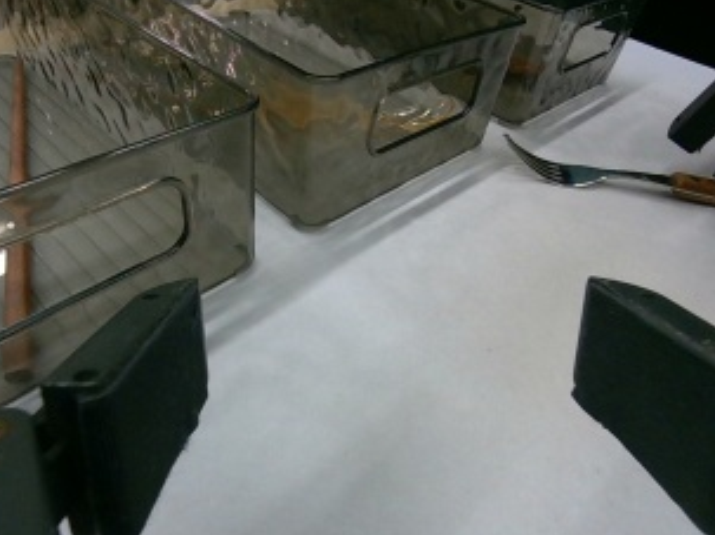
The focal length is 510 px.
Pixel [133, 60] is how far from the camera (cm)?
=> 22.3
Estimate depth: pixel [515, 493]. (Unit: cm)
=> 16.4
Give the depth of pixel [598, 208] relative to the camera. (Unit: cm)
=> 29.0
